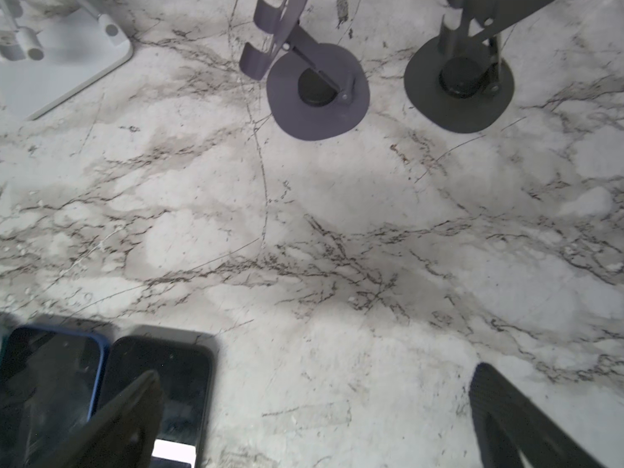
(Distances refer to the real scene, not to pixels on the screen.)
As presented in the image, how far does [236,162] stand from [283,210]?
0.053 meters

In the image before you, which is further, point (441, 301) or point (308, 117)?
point (308, 117)

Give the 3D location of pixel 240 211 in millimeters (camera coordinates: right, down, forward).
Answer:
(-55, -17, 212)

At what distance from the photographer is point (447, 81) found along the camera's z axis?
22.5 cm

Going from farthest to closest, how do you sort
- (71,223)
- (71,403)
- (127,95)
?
(127,95) → (71,223) → (71,403)

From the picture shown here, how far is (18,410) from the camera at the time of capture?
17.7 centimetres

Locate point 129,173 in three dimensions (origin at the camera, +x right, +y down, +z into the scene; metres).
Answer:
(-0.146, -0.045, 0.217)

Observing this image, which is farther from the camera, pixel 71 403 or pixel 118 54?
pixel 118 54

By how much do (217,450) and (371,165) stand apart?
0.213m

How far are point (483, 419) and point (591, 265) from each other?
0.203 metres

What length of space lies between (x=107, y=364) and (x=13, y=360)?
65 mm

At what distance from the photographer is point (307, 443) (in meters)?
0.184

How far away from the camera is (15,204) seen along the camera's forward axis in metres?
0.212

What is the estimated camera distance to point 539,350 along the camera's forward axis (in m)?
0.196

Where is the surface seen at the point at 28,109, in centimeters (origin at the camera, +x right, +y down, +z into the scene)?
(-23.5, -9.7, 22.1)

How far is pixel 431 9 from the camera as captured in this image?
24.6cm

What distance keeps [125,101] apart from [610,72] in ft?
1.301

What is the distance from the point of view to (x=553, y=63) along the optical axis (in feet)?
0.774

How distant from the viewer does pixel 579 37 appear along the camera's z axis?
0.788 ft

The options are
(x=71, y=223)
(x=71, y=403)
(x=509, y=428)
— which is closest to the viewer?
(x=509, y=428)

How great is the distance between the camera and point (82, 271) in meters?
0.203

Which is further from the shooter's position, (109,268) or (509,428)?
(109,268)

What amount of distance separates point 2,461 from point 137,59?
0.289 metres
